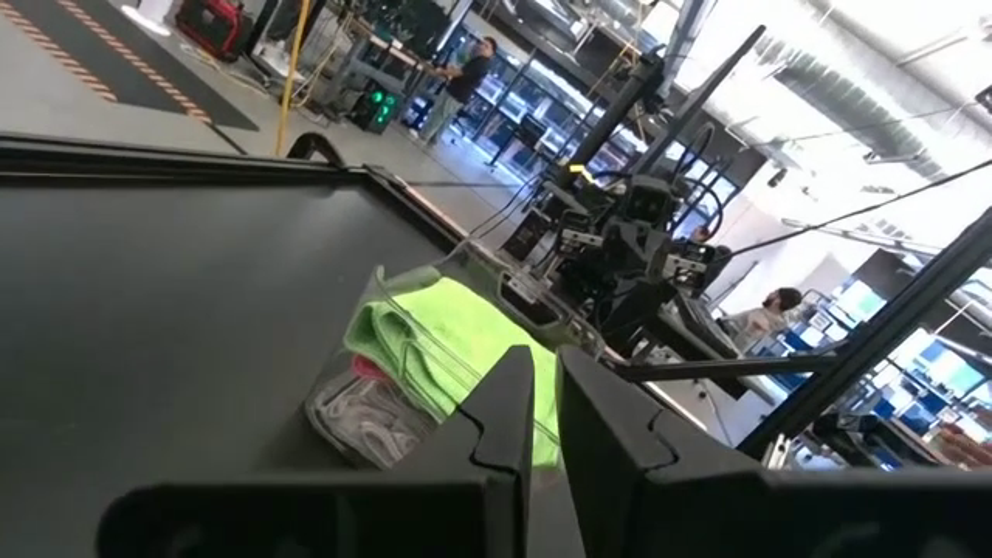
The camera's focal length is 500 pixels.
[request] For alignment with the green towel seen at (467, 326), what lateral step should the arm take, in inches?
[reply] Left 1.3 in
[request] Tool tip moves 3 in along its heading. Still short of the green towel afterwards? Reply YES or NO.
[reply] YES
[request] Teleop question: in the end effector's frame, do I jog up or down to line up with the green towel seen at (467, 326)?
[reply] Down
